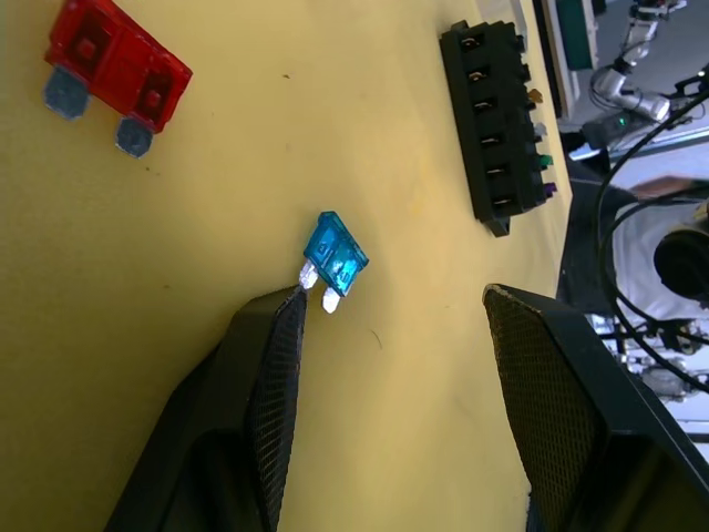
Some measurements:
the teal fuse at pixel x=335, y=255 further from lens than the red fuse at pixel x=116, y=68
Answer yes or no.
Yes
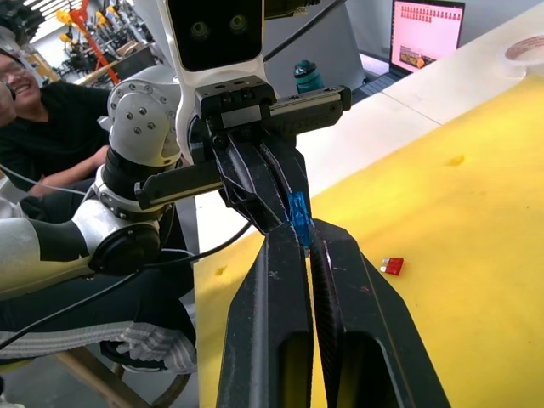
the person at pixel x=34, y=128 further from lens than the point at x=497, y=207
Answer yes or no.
Yes
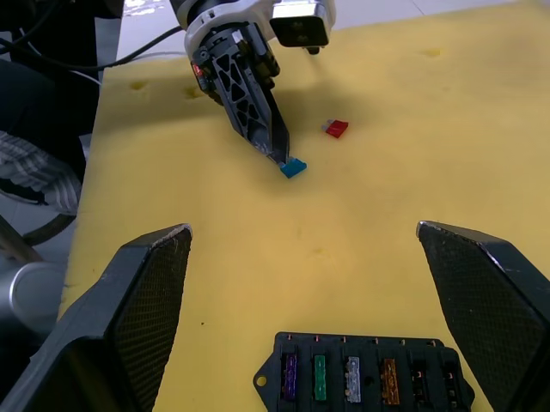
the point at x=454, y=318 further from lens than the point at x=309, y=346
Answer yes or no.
No
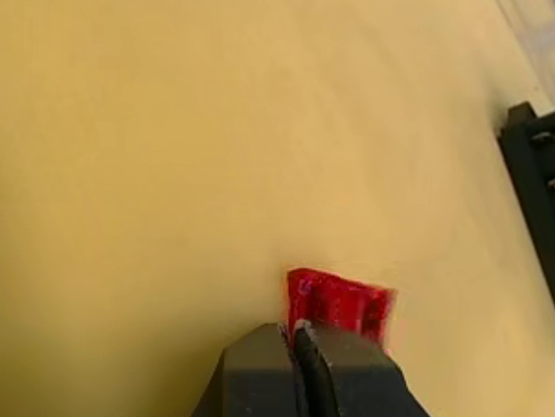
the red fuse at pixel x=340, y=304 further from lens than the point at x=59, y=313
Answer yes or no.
Yes
